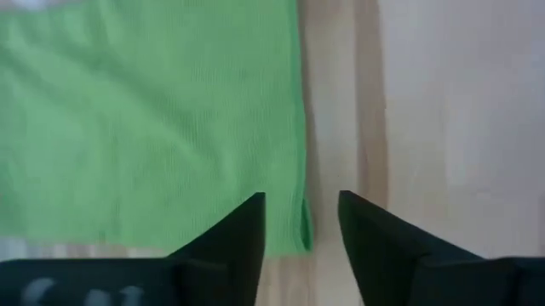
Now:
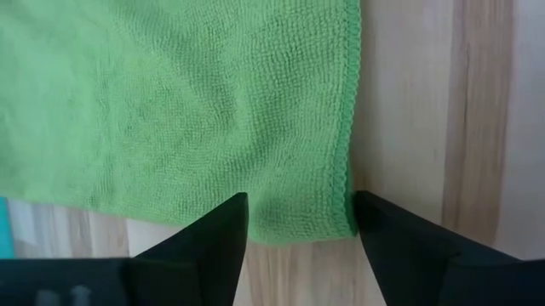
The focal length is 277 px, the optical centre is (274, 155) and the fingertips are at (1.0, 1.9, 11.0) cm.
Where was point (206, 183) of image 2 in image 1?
[201, 218]
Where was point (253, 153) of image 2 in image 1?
[238, 197]
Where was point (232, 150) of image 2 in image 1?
[222, 195]
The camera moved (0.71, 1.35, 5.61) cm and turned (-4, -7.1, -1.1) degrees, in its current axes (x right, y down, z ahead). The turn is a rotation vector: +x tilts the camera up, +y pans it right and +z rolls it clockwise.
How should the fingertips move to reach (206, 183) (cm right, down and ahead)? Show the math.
Same point in image 1: (201, 218)
Lens distortion: small
Corrected for the turn = (201, 218) rotated by (4, 7.1, 1.1) degrees = (236, 196)
Parallax in x = 236 - 206 = 30 px
Pixels from centre = 236 - 274 = -38 px
Depth = (focal length * move right - pixels from centre * move ahead) / parallax = (277 * 0.71 - (-38) * 5.61) / 30 = (196.67 - (-213.18)) / 30 = 409.85 / 30 = 13.7 cm
Right of the camera = (x - centre x) * depth / focal length = (206 - 274) * 13.7 / 277 = -3.4 cm
Down from the camera = (y - centre y) * depth / focal length = (183 - 155) * 13.7 / 277 = 1.4 cm
Offset = (right, down, depth) - fingertips = (-3.4, 1.4, 13.7) - (1.0, 1.9, 11.0) = (-4.4, -0.5, 2.7) cm
Is that point where the fingertips would close? no
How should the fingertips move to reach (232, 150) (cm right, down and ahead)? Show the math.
Same point in image 1: (222, 195)
Lens distortion: small
Corrected for the turn = (222, 195) rotated by (4, 7.1, 1.1) degrees = (257, 174)
Parallax in x = 257 - 232 = 25 px
Pixels from centre = 257 - 274 = -17 px
Depth = (focal length * move right - pixels from centre * move ahead) / parallax = (277 * 0.71 - (-17) * 5.61) / 25 = (196.67 - (-95.37)) / 25 = 292.04 / 25 = 11.7 cm
Right of the camera = (x - centre x) * depth / focal length = (232 - 274) * 11.7 / 277 = -1.8 cm
Down from the camera = (y - centre y) * depth / focal length = (150 - 155) * 11.7 / 277 = -0.2 cm
Offset = (right, down, depth) - fingertips = (-1.8, -0.2, 11.7) - (1.0, 1.9, 11.0) = (-2.8, -2.1, 0.7) cm
Is that point where the fingertips would close? maybe
